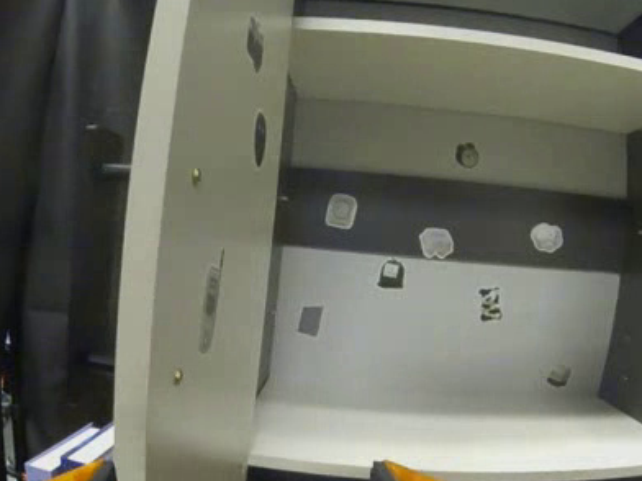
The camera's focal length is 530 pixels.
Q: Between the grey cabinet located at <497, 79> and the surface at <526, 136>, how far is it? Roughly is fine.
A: roughly 17 cm
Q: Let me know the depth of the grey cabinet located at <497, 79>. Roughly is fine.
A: roughly 53 cm
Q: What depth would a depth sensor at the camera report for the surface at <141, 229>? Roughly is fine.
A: roughly 18 cm
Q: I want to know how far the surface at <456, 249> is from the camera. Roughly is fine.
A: roughly 67 cm
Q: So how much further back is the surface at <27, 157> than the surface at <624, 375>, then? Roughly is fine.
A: roughly 10 cm
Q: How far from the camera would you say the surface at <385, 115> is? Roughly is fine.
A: roughly 68 cm
